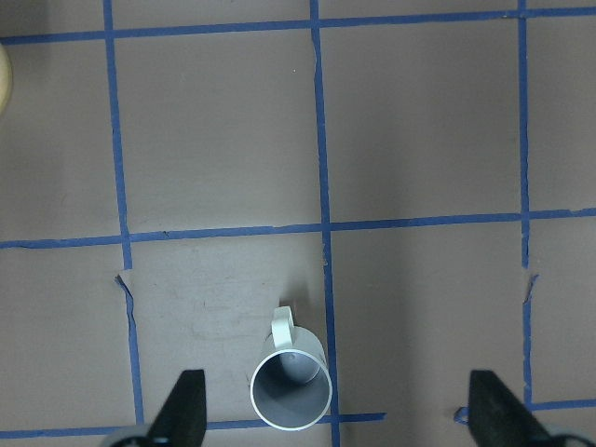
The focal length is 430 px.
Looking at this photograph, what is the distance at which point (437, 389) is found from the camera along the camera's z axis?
53.2cm

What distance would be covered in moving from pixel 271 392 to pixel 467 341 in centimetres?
24.5

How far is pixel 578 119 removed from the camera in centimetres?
51.1

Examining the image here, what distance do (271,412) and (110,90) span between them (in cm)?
40.5

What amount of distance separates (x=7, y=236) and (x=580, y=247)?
68.8cm

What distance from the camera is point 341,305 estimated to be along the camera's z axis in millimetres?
524

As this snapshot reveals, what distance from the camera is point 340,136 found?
510mm

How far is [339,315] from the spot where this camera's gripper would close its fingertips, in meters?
0.370

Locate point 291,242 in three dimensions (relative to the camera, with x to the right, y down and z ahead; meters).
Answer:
(-0.010, 0.021, 0.518)

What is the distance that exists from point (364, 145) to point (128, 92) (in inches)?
11.13

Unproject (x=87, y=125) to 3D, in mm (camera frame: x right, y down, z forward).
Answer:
(-250, -117, 506)

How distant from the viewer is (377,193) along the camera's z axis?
51.5 cm

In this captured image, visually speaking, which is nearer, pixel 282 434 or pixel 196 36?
pixel 196 36

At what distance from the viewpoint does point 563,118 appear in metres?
0.511

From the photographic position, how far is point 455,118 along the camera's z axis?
510 mm

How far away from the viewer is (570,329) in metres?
0.528

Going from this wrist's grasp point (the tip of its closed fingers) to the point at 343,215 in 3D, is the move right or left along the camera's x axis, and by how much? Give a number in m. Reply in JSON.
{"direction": "right", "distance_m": 0.039}

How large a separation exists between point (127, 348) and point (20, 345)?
129mm

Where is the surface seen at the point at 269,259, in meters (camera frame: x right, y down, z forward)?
(-0.037, 0.041, 0.519)

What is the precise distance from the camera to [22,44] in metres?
0.499

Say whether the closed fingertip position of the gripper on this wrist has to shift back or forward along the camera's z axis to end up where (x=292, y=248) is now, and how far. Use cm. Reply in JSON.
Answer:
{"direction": "forward", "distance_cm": 35.8}

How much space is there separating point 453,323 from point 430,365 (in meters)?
0.058

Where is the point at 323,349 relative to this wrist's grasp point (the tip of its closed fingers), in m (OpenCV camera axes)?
(0.016, 0.095, 0.368)
